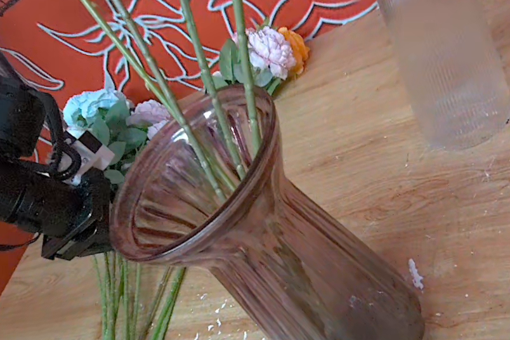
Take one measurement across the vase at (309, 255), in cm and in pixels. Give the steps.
Actual size ≈ 21.6 cm
Opposite edges: (149, 142), (422, 336)
Apparent size = √((422 − 149)² + (336 − 142)²) = 335 px
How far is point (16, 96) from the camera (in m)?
0.427
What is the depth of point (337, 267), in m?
0.248
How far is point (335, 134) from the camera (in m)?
0.510
